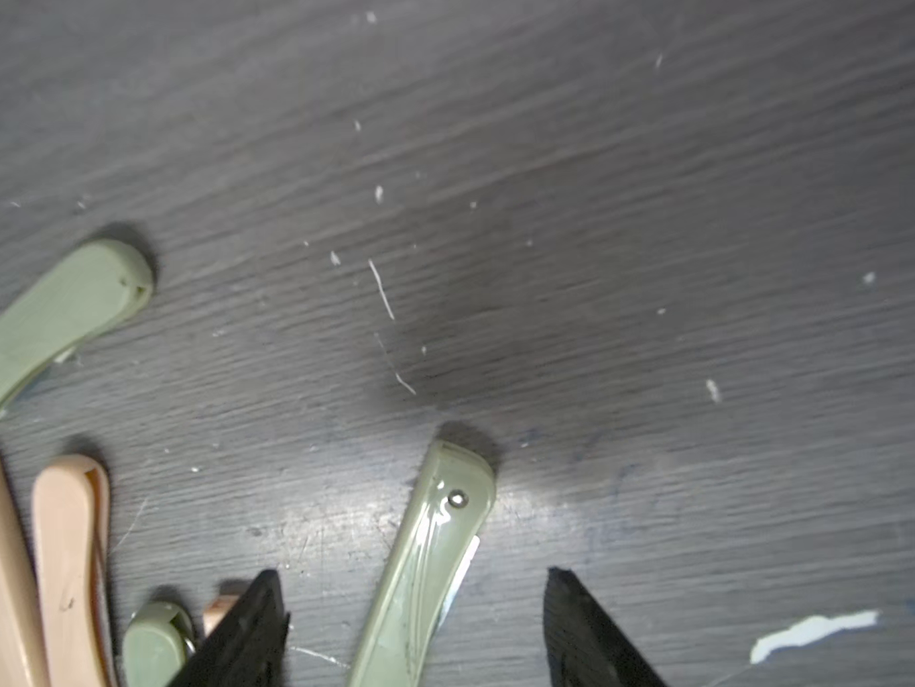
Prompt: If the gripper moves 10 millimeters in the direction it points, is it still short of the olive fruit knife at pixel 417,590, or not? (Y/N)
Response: Y

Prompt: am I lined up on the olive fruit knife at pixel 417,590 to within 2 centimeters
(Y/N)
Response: N

